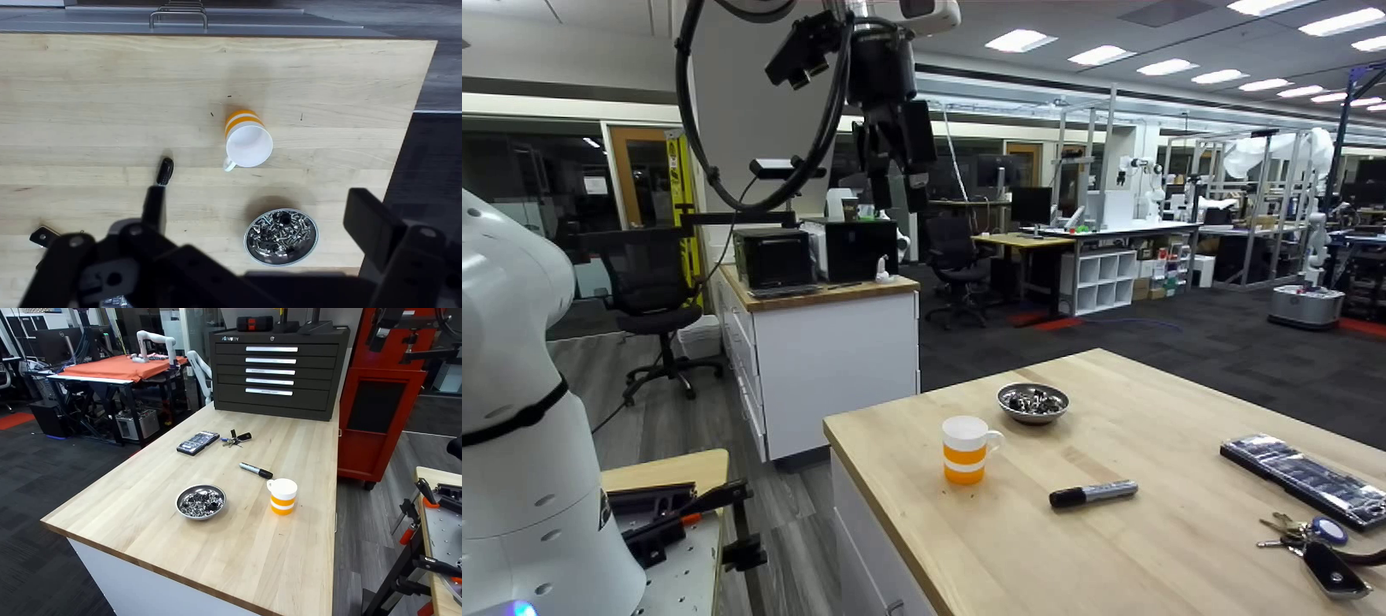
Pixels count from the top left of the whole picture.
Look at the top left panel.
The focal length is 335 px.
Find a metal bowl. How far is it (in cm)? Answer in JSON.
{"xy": [301, 253], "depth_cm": 69.6}
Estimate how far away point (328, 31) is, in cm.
54.7
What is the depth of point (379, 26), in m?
1.412
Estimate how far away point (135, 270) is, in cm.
11.5
